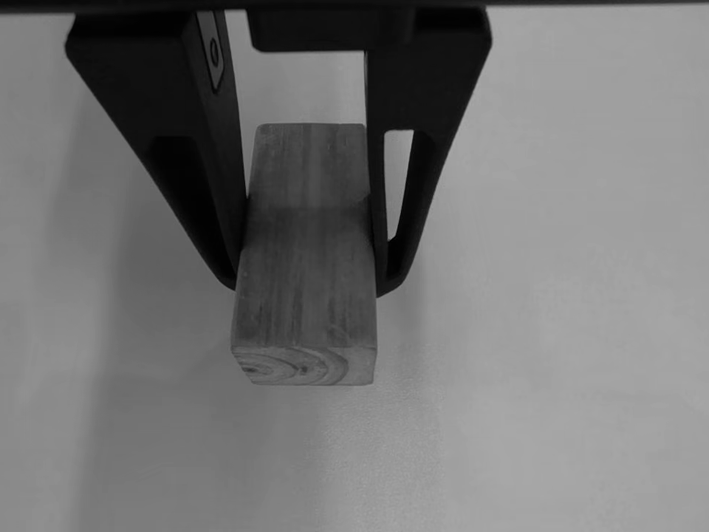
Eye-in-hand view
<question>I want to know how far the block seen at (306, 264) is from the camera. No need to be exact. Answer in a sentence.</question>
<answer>From the viewpoint of this photo, the block seen at (306, 264) is 11 cm away.</answer>
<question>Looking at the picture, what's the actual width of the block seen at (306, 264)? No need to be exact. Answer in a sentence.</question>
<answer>The width across the block seen at (306, 264) works out to 3 cm.</answer>
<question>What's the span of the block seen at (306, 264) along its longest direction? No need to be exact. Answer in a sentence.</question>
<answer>The object referred to as the block seen at (306, 264) is roughly 7 cm long.</answer>
